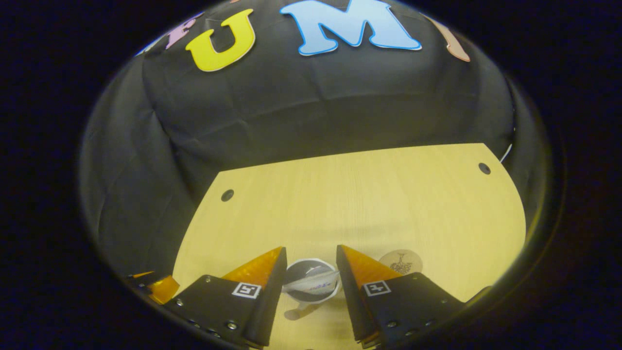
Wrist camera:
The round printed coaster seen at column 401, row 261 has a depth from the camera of 21 centimeters.
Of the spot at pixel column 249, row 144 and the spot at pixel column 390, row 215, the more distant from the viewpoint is the spot at pixel column 249, row 144.
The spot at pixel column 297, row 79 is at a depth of 38 centimeters.
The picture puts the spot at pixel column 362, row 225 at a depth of 29 centimeters.
